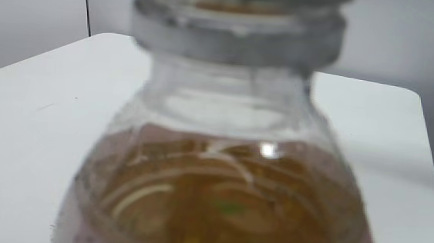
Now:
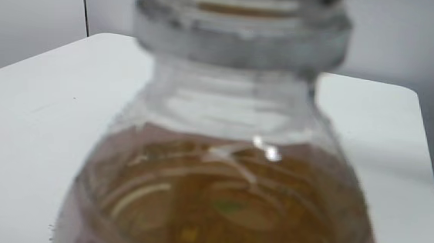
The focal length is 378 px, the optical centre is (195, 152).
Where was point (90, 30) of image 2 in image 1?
[92, 30]
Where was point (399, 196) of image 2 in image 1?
[401, 198]
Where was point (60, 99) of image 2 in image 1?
[61, 99]
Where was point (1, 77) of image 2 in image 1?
[2, 76]
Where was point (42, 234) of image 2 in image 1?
[42, 234]
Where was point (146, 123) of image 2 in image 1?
[146, 123]
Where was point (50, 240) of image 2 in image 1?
[51, 240]
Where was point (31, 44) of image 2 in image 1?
[32, 43]
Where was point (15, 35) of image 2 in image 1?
[16, 35]
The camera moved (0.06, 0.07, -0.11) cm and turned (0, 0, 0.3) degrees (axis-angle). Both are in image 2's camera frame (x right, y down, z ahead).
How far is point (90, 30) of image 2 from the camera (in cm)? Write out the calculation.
Same point in image 1: (92, 30)
Lens distortion: small
Corrected for the turn = (92, 30) rotated by (0, 0, -0.3) degrees = (91, 31)
Parallax in x = 91 − 90 = 1 px, too small to triangulate
Depth by eye ≈ 77.5 cm
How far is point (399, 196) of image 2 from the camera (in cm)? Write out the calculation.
Same point in image 1: (401, 198)
Lens distortion: small
Corrected for the turn = (401, 198) rotated by (0, 0, -0.3) degrees = (401, 197)
Parallax in x = 401 − 399 = 2 px, too small to triangulate
Depth by eye ≈ 35.1 cm
